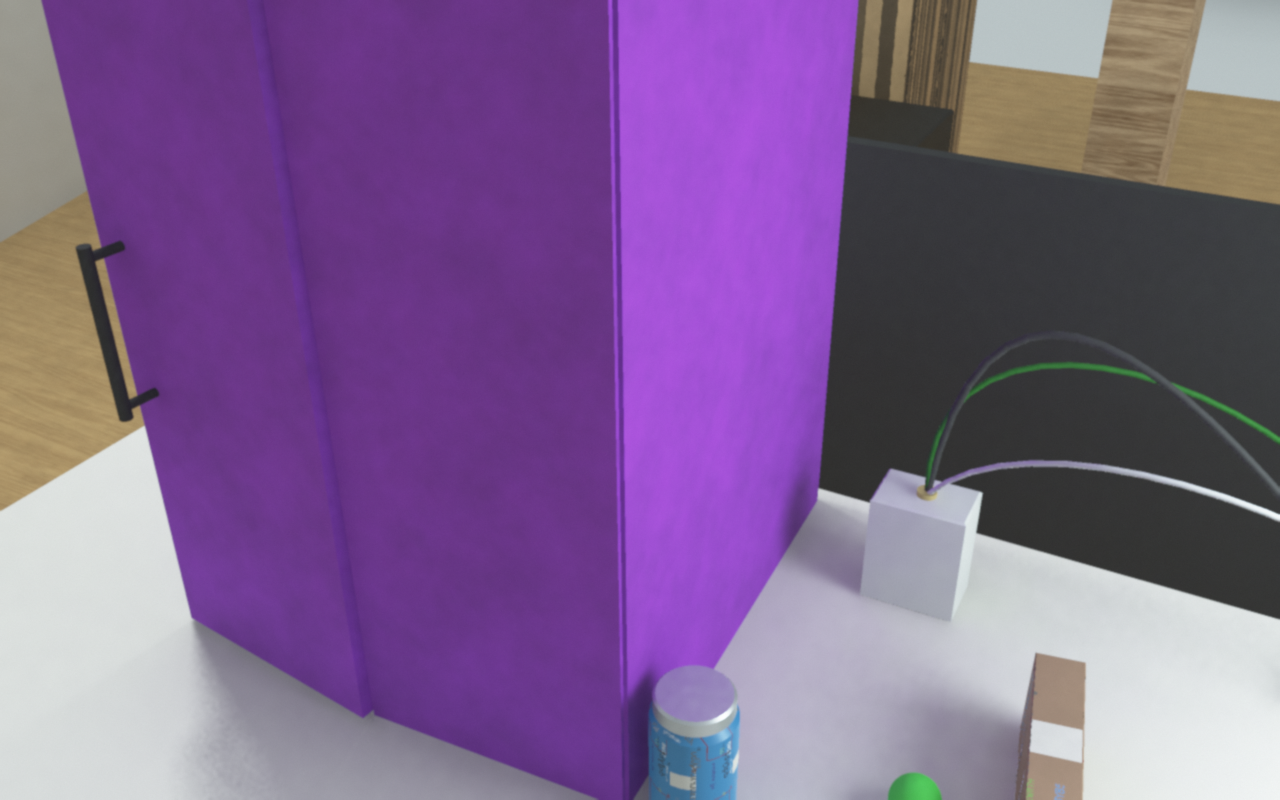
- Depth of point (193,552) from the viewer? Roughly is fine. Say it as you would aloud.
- one thousand eighty-two millimetres
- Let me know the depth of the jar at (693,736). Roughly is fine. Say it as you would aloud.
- eight hundred sixty-nine millimetres
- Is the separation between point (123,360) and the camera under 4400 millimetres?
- yes
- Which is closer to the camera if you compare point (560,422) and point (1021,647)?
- point (560,422)
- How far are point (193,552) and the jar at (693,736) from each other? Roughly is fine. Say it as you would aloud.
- four hundred eighty-seven millimetres
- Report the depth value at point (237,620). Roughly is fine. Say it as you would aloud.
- one thousand eighty-eight millimetres
